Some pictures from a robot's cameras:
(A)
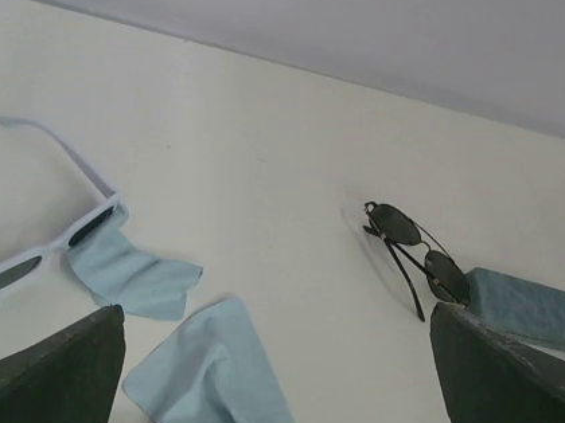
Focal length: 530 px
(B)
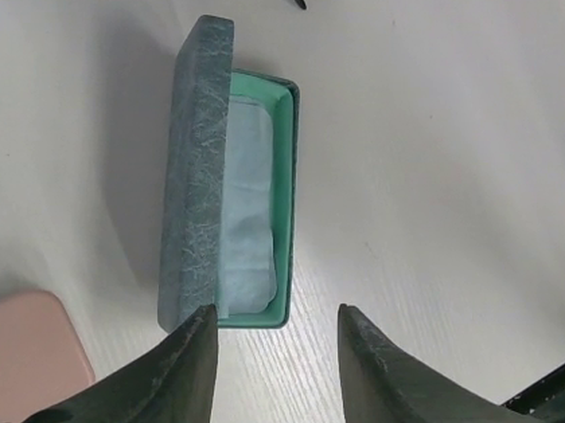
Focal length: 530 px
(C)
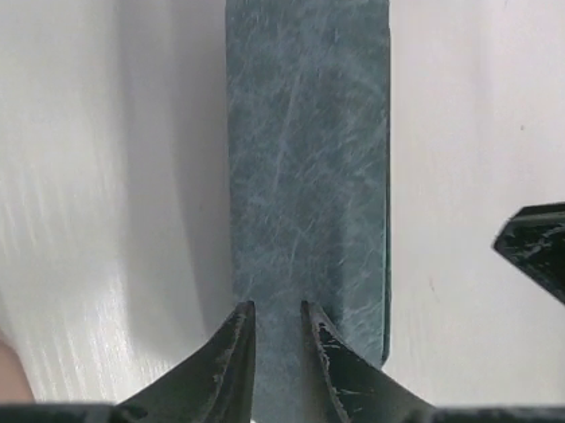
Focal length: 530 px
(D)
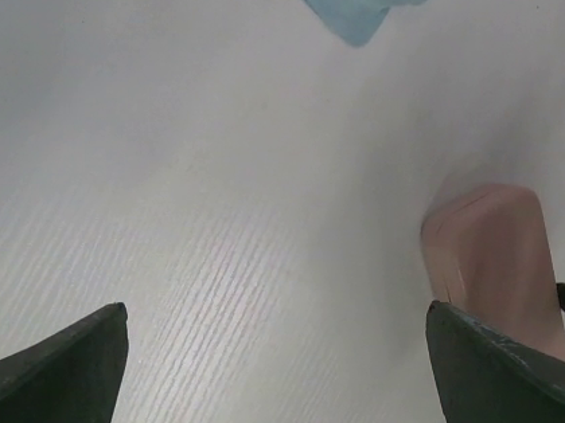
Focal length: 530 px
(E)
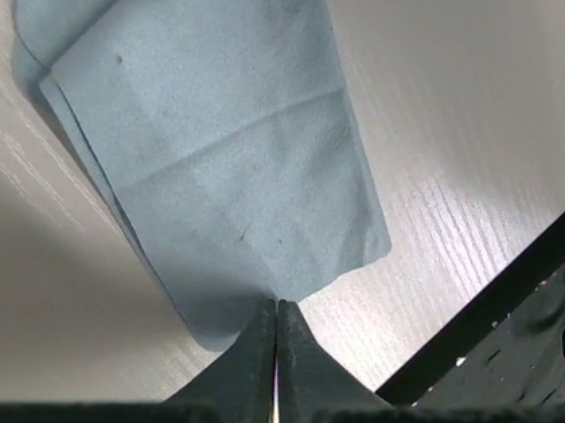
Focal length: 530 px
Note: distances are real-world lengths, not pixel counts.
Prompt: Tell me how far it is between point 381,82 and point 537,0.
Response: approx. 65 mm

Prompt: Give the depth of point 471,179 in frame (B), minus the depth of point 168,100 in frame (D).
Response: 185 mm

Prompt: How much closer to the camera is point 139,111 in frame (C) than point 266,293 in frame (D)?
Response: 78 mm

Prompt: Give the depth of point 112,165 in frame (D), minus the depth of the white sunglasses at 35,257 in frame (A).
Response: -175 mm

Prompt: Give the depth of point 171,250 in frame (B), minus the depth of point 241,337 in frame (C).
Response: 155 mm

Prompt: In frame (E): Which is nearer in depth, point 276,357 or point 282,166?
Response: point 276,357

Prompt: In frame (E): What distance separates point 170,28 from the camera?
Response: approx. 121 mm

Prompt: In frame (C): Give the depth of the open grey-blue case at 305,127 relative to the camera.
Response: approx. 152 mm

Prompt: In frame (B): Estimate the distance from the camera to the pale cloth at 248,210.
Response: approx. 343 mm

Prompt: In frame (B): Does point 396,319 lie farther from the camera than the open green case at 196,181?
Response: yes

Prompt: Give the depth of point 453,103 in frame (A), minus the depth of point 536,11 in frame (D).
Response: 514 mm

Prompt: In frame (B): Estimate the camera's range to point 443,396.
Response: approx. 80 mm

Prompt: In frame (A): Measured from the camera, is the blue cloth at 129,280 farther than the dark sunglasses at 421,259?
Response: no

